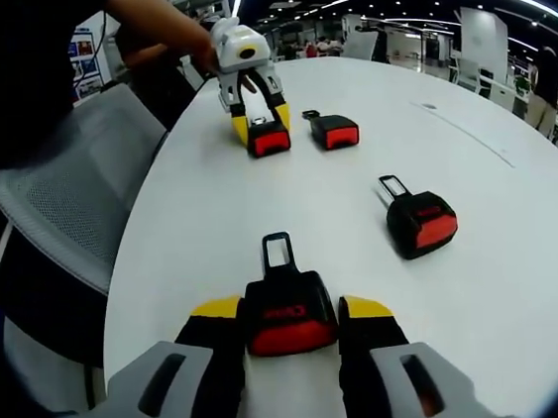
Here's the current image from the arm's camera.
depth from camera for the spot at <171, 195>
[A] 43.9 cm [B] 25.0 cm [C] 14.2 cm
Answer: B
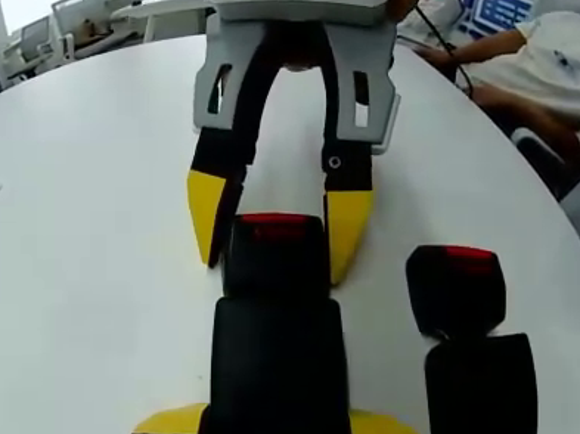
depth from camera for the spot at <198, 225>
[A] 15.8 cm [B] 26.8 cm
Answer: A
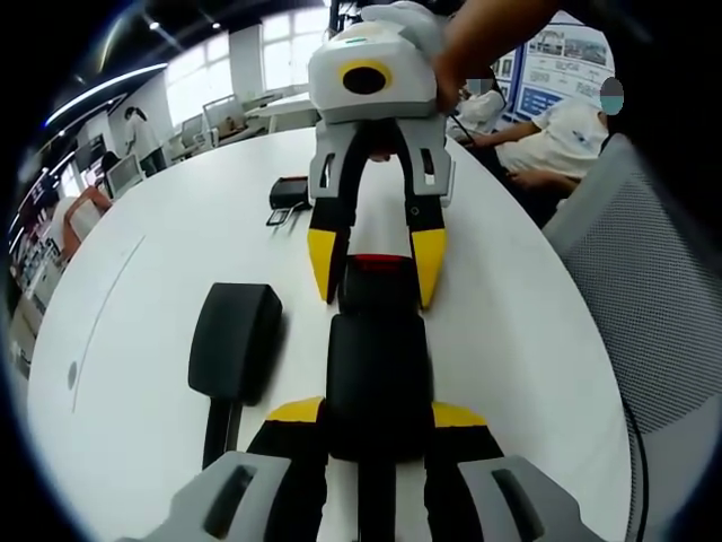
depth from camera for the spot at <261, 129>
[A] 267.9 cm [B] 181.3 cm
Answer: B
